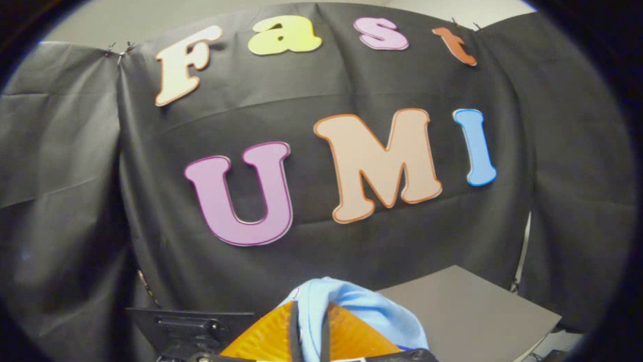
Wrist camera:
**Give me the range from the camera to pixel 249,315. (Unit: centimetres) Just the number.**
32.4

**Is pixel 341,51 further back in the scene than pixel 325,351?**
yep

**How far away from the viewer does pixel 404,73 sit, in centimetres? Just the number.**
60.1

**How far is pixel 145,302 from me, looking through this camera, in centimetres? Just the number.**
44.6

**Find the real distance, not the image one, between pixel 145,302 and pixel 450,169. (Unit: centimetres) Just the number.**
106.6

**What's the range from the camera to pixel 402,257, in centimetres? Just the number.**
60.3

